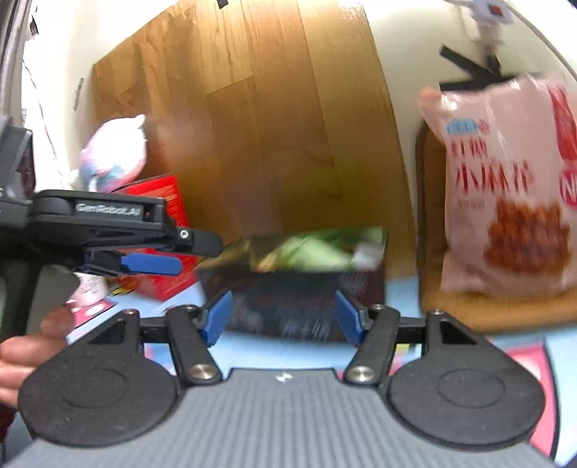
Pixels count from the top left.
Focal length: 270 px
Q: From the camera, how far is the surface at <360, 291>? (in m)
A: approx. 0.226 m
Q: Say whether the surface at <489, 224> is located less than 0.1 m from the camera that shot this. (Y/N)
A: N
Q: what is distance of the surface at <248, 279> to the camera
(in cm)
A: approx. 26.9 cm
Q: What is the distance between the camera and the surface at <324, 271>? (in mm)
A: approx. 234 mm
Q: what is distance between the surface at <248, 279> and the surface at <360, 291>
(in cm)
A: approx. 11.2 cm
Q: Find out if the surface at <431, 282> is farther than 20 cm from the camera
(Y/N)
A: Y
